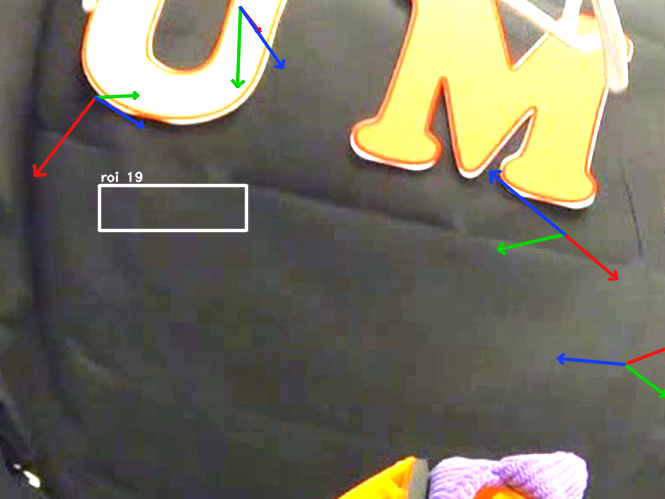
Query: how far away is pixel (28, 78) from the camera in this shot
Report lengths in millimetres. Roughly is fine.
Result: 703
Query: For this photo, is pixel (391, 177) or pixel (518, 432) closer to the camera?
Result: pixel (391, 177)
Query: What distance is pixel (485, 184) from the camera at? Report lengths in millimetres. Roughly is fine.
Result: 688
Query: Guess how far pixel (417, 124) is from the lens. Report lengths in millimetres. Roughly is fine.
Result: 669
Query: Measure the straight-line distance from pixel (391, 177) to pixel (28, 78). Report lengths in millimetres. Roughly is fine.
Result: 577
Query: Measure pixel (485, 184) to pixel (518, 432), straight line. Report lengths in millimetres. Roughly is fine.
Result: 455
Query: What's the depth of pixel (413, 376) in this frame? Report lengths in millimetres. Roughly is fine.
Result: 771
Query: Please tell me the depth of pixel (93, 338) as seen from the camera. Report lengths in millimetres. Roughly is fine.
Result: 767
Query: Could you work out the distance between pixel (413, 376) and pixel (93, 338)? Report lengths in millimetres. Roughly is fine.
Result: 481
